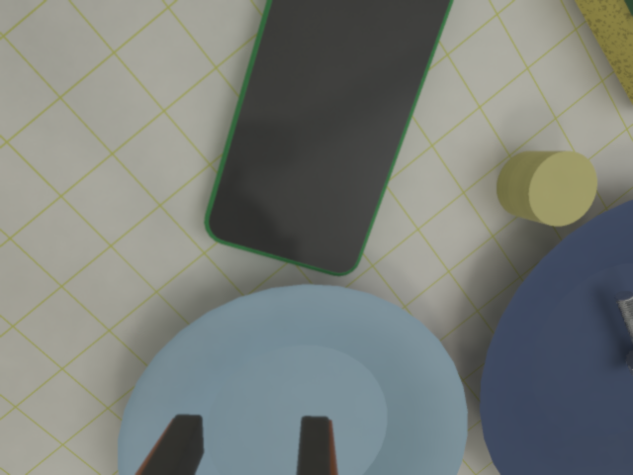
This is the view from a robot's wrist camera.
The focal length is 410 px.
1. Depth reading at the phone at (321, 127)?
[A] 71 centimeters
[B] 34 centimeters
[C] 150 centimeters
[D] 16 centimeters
D
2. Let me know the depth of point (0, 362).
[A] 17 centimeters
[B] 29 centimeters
A
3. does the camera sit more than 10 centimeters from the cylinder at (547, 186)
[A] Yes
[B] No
A
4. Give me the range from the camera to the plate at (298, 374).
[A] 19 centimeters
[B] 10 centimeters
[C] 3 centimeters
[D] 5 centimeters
A
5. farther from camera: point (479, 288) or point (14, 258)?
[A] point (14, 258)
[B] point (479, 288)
B
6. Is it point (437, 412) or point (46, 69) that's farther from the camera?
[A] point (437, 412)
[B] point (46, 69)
A
